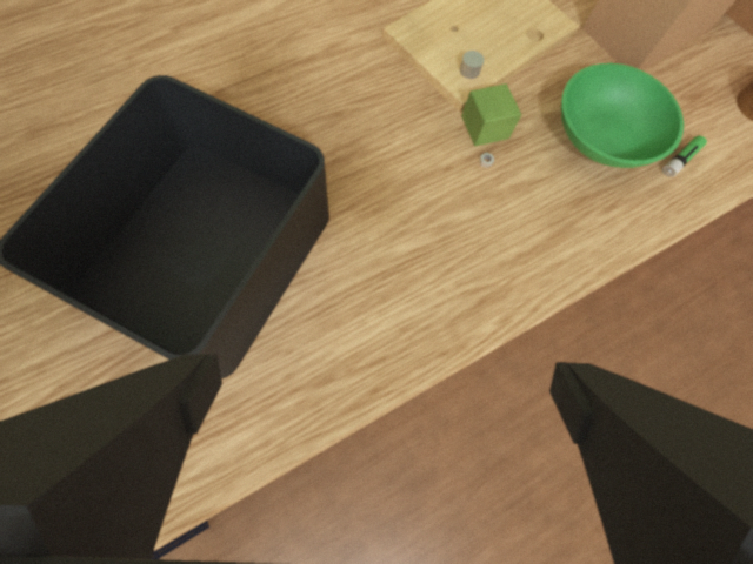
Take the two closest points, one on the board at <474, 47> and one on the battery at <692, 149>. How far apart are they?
5.3 inches
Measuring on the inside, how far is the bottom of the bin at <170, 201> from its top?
2.6 inches
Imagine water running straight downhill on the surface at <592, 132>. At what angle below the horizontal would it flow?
0°
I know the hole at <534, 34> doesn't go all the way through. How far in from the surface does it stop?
0.2 inches
